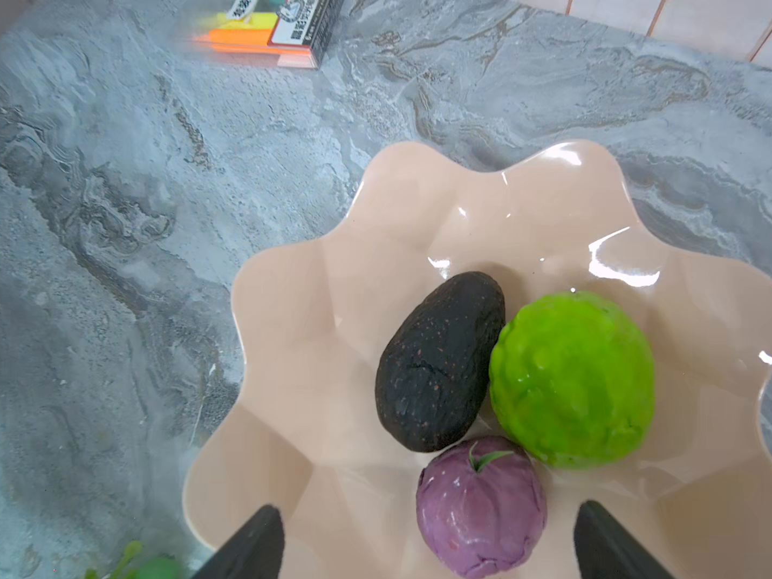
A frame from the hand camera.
From the camera's view, which side of the dark avocado faces away from the bumpy lime-green ball seen at (571, 360), right or left, so a sideways reach there won't hit the bumpy lime-green ball seen at (571, 360)?
A) left
B) right
-> A
From the camera's view, is the claim 'the dark avocado is not right of the bumpy lime-green ball seen at (571, 360)' mistaken?
A) yes
B) no
-> B
